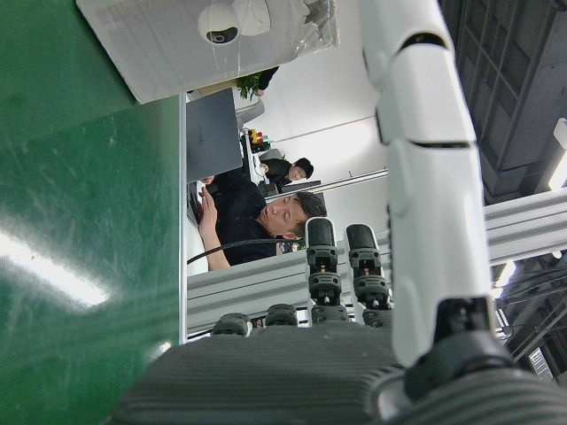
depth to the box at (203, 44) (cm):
28.2
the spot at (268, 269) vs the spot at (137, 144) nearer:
spot at (137, 144)
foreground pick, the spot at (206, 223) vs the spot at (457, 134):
spot at (457, 134)
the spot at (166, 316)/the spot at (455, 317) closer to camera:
spot at (455, 317)
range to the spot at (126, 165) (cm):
27.4
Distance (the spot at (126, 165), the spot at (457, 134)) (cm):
24.6
